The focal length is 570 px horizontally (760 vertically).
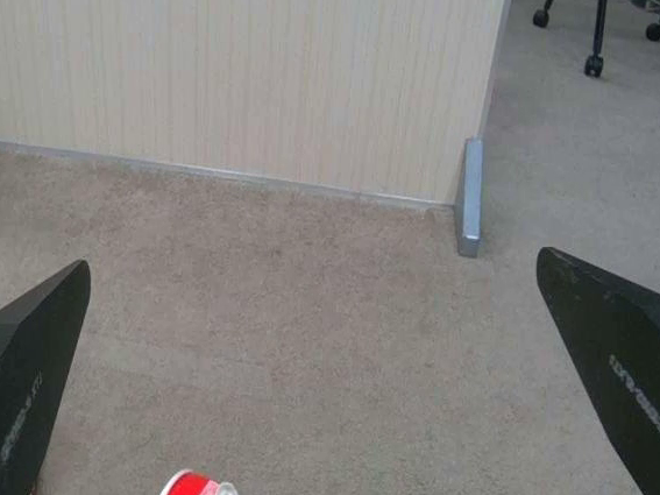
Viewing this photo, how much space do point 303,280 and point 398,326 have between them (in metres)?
0.155

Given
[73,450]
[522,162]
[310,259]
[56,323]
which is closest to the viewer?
[56,323]

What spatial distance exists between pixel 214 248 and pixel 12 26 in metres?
0.497

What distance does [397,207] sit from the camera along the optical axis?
43.06 inches

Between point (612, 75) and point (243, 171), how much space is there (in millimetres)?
1416

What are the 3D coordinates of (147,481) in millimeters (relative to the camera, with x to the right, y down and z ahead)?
(-194, 187, 580)

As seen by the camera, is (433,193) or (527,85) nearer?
(433,193)

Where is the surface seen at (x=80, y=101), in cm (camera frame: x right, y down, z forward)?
(-47.2, -20.7, 103.6)

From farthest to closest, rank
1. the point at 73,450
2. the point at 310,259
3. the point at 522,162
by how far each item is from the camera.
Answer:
1. the point at 522,162
2. the point at 310,259
3. the point at 73,450

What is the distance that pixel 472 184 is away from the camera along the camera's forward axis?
3.450 feet

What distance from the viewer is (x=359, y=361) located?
77.0 cm

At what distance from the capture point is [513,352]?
839 millimetres

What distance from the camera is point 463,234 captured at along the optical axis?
101.3 centimetres

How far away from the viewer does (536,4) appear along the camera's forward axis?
8.515 ft

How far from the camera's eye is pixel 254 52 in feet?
3.315

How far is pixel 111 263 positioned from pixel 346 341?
0.369m

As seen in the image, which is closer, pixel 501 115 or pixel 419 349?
pixel 419 349

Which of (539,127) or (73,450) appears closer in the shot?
(73,450)

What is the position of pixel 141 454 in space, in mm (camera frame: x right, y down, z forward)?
(-208, 172, 604)

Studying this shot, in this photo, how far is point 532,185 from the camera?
125.1cm

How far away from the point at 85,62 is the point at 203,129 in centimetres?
23.3

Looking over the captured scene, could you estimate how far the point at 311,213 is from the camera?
1032 mm

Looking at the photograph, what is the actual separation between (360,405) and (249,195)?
44.4 centimetres
